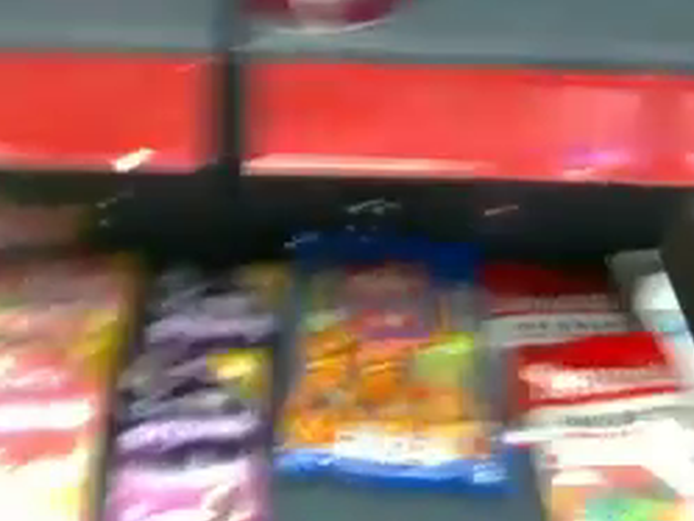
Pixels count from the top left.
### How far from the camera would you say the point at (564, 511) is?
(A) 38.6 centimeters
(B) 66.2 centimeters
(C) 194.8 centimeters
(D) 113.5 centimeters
B

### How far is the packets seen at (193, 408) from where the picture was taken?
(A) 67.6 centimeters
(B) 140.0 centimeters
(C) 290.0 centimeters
A

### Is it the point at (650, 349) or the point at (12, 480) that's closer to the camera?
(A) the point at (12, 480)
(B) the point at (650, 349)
A

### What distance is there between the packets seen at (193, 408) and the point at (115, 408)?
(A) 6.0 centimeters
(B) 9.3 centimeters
A

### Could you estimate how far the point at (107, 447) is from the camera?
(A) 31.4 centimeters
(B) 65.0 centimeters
B

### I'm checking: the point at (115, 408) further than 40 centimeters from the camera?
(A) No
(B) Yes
B

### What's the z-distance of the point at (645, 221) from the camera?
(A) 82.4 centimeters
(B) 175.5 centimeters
A

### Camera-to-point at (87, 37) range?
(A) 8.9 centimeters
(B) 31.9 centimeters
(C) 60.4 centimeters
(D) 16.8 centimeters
B

